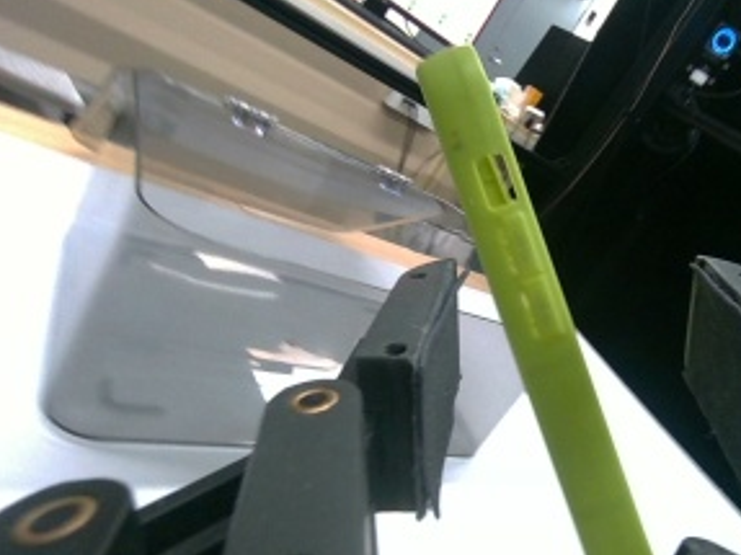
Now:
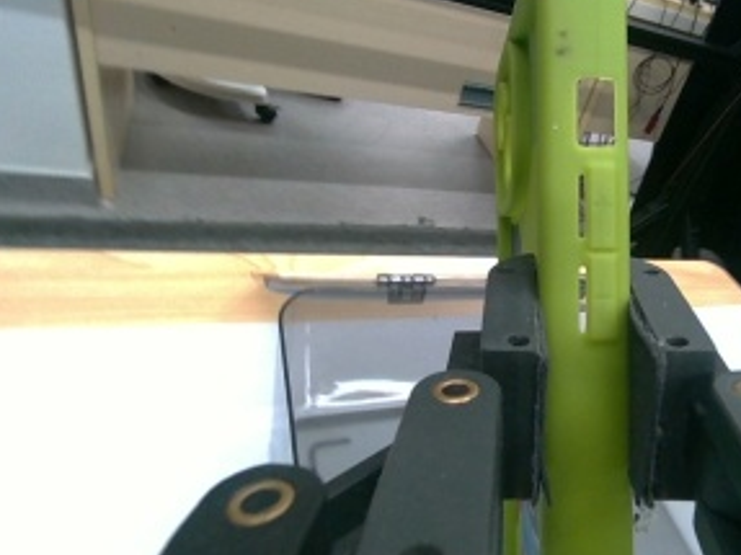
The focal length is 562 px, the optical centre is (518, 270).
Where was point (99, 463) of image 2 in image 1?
out of view
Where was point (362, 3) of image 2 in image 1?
[226, 36]
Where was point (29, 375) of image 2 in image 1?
out of view
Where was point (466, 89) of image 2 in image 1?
hidden
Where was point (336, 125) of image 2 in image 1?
hidden
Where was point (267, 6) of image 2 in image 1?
[120, 6]
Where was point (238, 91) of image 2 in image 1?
[49, 93]
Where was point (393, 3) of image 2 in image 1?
[258, 45]
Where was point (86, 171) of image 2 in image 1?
out of view
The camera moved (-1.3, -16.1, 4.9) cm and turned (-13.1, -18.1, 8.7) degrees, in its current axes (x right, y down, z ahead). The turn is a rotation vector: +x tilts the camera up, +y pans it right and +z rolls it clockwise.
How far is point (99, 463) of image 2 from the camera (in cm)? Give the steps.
Match in image 1: out of view, so can't triangulate
Depth by eye ≈ 26.8 cm
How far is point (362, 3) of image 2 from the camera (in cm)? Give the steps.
Match in image 1: (226, 36)
Lens distortion: small
Without the rotation = (226, 36) rotated by (13.1, 18.1, -8.7) degrees = (365, -57)
Parallax in y = -57 - 3 = -60 px
Pixels from centre = -57 - 270 = -327 px
Depth = (focal length · move down - pixels from centre · move ahead) / parallax = (562 · (-16.1) - (-327) · 4.9) / (-60) = (-9048.2 - (-1602.3)) / (-60) = -7445.9 / (-60) = 124.1 cm
